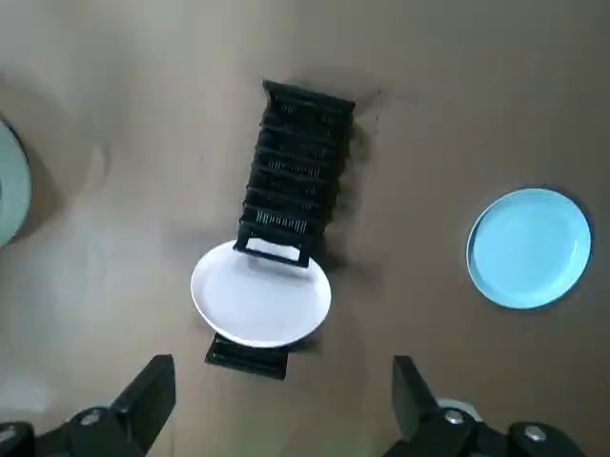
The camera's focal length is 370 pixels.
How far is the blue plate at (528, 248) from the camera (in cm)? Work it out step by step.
True size: about 18.0 cm
Edges: (467, 248), (590, 248)
Size in the image = 590 - 467 = 123 px
Depth = focal length * true size / size in the image = 370 * 18.0 / 123 = 54.1 cm
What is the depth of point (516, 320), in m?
0.59
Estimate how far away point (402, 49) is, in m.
0.52
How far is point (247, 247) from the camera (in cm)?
52.4
